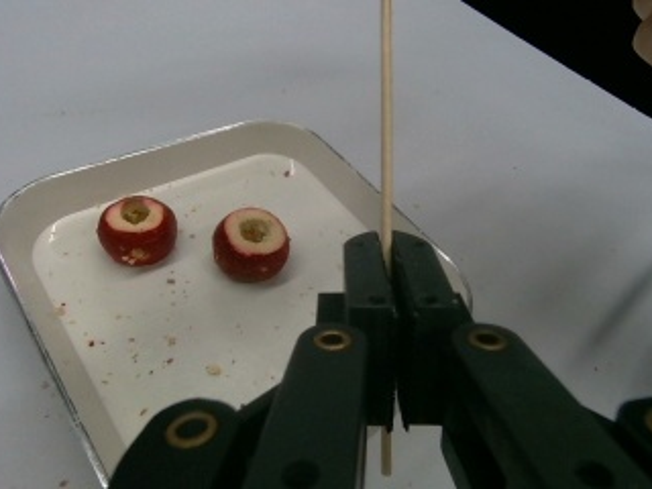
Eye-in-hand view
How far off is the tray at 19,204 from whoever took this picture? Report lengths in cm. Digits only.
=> 17.4
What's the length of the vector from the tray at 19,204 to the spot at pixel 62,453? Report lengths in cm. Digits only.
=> 9.5
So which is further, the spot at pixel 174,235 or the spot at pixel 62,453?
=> spot at pixel 174,235
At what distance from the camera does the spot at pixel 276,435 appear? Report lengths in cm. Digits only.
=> 5.2
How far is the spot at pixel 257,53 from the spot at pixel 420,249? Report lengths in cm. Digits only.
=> 27.6
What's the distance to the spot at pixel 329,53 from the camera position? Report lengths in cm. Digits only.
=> 34.2
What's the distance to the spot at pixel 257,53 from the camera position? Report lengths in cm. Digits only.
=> 31.9
